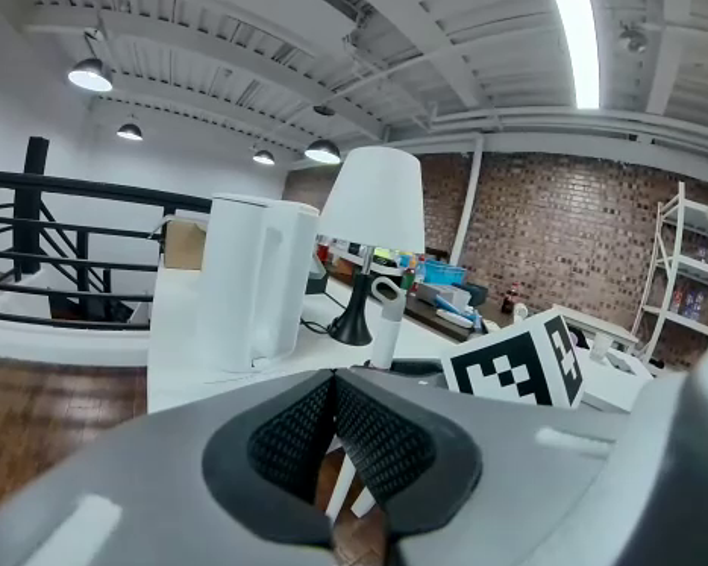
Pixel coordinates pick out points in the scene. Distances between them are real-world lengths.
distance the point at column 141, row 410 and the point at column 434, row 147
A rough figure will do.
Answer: 158 inches
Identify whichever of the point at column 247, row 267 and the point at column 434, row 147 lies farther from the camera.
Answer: the point at column 434, row 147
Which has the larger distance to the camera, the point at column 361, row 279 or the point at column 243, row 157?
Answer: the point at column 243, row 157
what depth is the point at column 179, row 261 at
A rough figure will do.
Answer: 21 inches
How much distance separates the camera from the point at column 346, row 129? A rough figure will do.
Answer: 151 inches
